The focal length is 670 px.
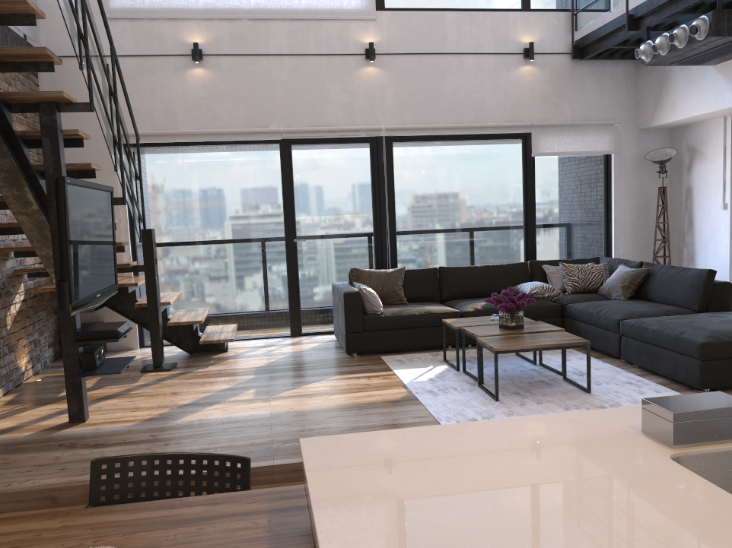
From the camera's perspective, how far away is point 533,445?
1.49m

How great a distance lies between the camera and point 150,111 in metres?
6.66

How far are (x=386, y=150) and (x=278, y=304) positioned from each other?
196cm

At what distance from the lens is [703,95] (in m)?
6.35

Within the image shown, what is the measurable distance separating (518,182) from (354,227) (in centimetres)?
187

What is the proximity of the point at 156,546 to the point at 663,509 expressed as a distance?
102 centimetres

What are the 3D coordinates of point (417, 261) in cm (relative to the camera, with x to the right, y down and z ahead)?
(56, -13, 729)

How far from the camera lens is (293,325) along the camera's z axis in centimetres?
709

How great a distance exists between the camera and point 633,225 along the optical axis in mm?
7554

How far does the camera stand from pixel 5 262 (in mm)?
5336

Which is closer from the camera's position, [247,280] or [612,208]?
[247,280]

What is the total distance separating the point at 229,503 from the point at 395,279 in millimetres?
4946

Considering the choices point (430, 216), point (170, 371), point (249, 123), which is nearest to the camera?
point (170, 371)

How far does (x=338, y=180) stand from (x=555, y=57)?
268 centimetres

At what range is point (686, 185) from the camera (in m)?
7.29

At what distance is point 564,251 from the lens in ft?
24.7

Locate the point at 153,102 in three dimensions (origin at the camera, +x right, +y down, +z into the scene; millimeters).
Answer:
(-2076, -1677, 6661)

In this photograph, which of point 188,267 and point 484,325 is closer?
point 484,325

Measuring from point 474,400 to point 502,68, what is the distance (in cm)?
417

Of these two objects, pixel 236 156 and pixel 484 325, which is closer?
pixel 484 325

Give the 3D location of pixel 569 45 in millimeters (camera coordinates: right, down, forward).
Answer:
(2185, -2448, 7274)

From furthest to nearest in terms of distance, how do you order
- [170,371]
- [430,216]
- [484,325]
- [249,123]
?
[430,216], [249,123], [170,371], [484,325]

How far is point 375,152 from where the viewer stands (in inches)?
279
